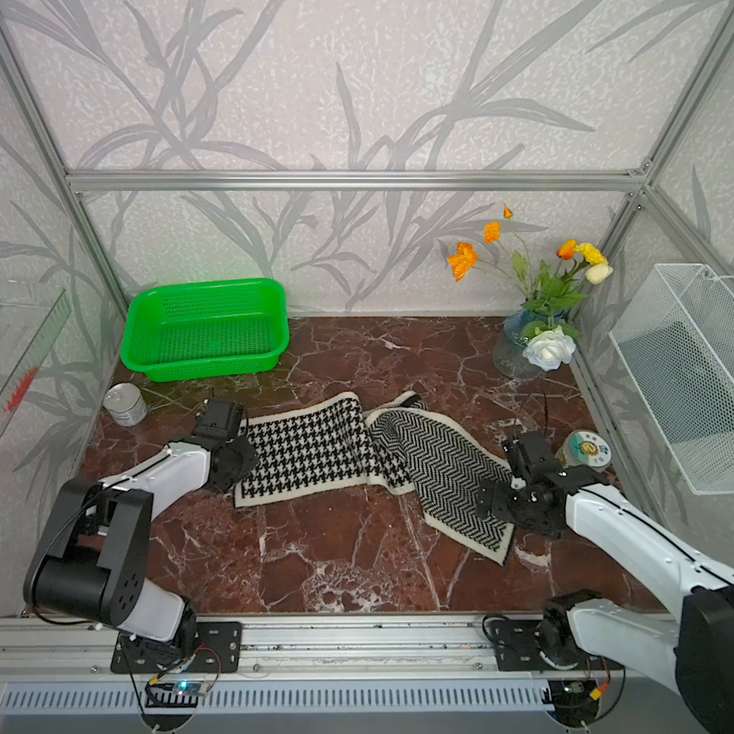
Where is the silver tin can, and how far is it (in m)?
(126, 404), 0.987 m
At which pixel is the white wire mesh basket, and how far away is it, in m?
(712, 406), 0.874 m
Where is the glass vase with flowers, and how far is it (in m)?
(537, 333), 0.838 m
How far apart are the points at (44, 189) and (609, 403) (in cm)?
132.5
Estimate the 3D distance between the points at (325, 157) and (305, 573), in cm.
80.0
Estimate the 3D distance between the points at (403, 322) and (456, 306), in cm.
16.5
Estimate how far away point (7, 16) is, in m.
0.75
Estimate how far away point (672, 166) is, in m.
0.92
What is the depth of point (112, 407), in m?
0.99
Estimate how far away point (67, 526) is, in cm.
46.1
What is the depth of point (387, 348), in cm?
117.1
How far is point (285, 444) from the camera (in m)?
0.99
